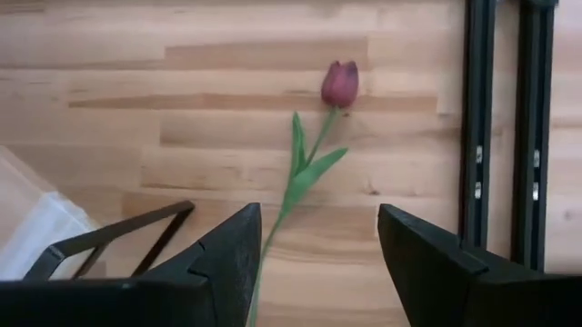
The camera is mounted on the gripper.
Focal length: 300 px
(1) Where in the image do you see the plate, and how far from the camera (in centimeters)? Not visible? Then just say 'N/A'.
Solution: N/A
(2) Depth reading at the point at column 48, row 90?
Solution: In camera coordinates, the point at column 48, row 90 has a depth of 34.4 cm.
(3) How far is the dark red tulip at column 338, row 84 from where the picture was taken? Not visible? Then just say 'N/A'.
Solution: The distance between the camera and the dark red tulip at column 338, row 84 comes out to 29.0 cm.
